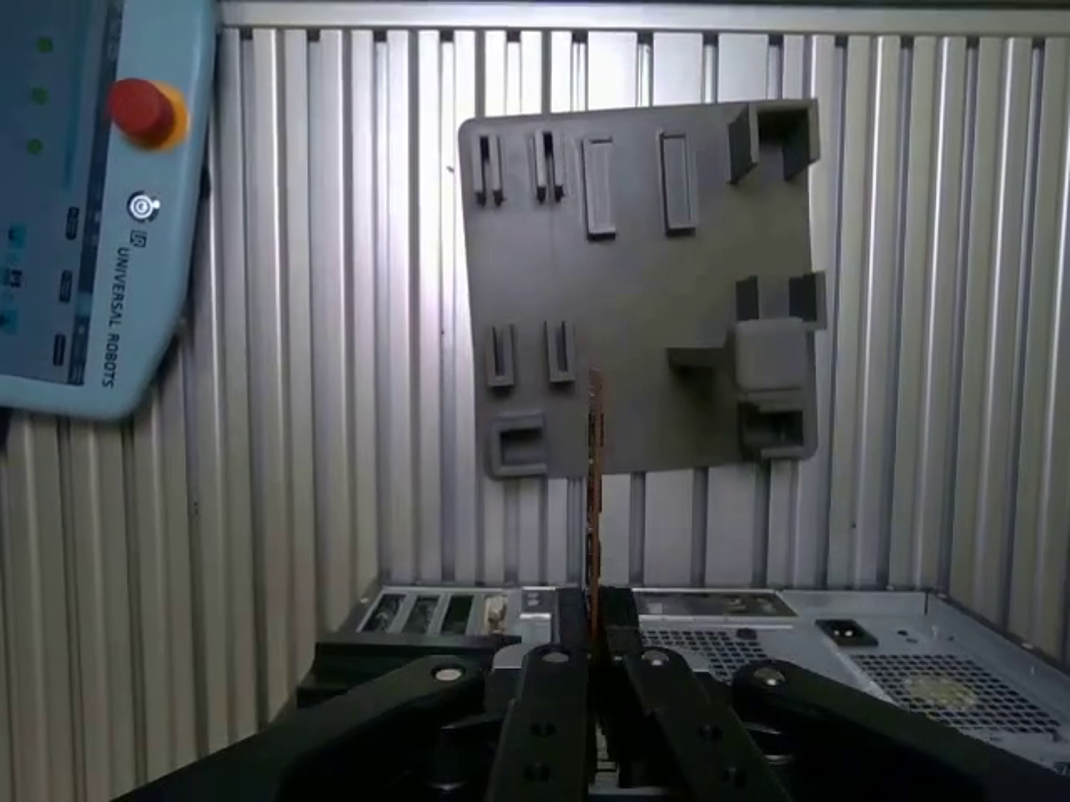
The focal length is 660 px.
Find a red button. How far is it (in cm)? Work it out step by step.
Pixel: (142, 112)
Opposite edges: (122, 130), (159, 92)
Span in pixels = √((159 − 122)² + (130 − 92)²) = 53 px
Physical span ≈ 2.8 cm
Distance = focal length × physical span ÷ span in pixels = 660 × 2.8 ÷ 53 = 34.9 cm
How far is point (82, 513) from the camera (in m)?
0.410
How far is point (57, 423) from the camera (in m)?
0.406
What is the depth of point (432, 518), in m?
0.412
